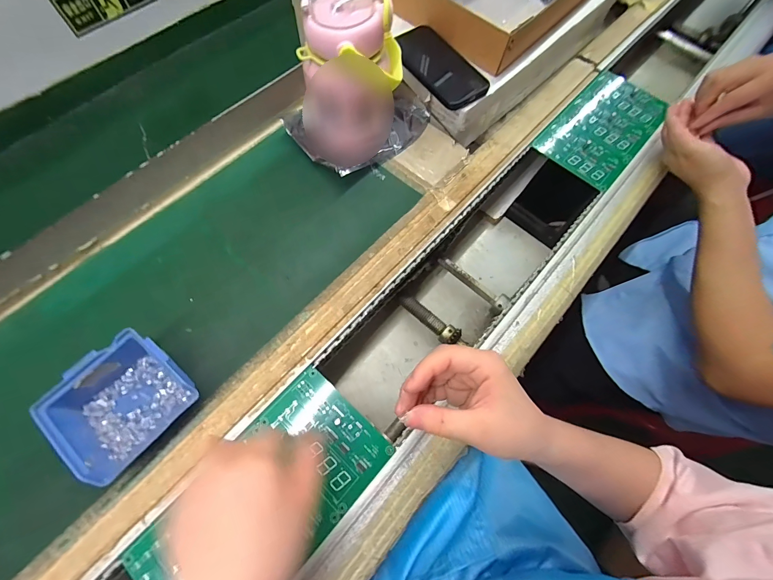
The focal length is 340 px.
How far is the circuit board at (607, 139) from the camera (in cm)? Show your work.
Edges: (636, 86), (566, 169)
Physical span: about 16.6 cm
Apparent span = sqrt((636 - 566)^2 + (169 - 86)^2) = 109 px
Distance from the camera = focal length * physical span / apparent span = 340 * 16.6 / 109 = 51.8 cm
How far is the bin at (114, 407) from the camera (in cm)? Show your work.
Edges: (60, 458), (168, 354)
Physical span: about 14.2 cm
Apparent span = sqrt((168 - 60)^2 + (458 - 354)^2) = 150 px
Distance from the camera = focal length * physical span / apparent span = 340 * 14.2 / 150 = 32.2 cm
